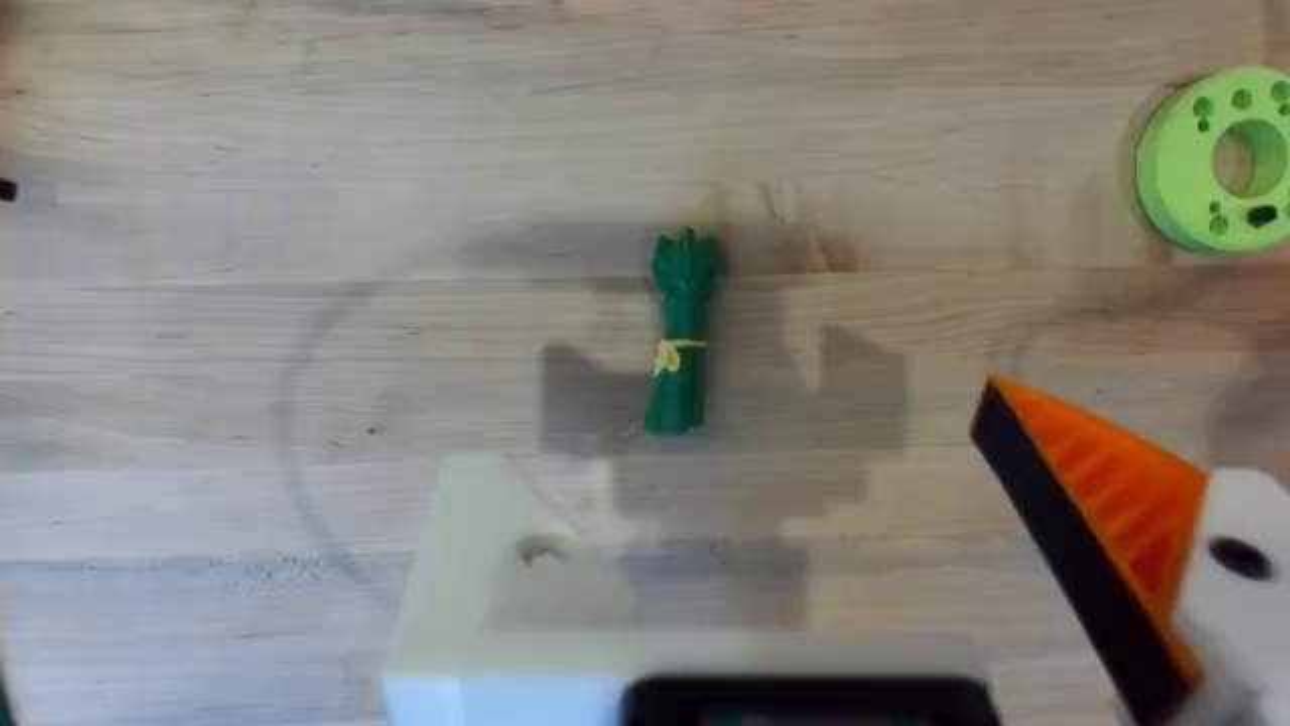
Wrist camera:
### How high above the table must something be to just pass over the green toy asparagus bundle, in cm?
2.4

